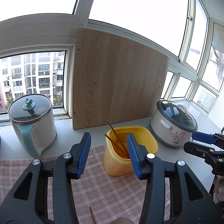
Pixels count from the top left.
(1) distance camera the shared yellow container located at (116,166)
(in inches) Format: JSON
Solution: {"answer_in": 10.1}
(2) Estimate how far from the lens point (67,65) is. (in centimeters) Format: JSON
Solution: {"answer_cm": 37.3}
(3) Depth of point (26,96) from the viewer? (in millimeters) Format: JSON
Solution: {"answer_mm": 307}
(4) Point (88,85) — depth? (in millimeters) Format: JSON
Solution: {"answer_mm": 387}
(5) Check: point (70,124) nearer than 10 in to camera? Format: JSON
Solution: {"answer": false}
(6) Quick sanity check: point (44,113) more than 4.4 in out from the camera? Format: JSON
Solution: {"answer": true}
